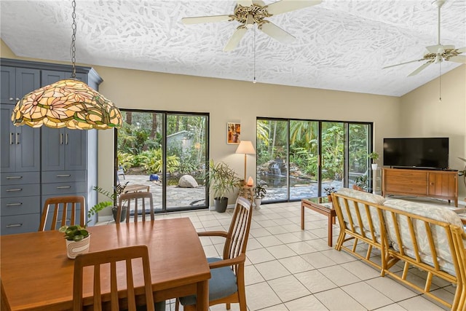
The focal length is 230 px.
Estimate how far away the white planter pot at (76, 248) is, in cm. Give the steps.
Endpoints: (90, 234), (68, 258)
Actual size ≈ 20.6 cm
Size in pixels = sqrt((90 - 68)^2 + (258 - 234)^2) = 33 px
Distance = focal length * actual size / size in pixels = 230 * 20.6 / 33 = 143.6 cm
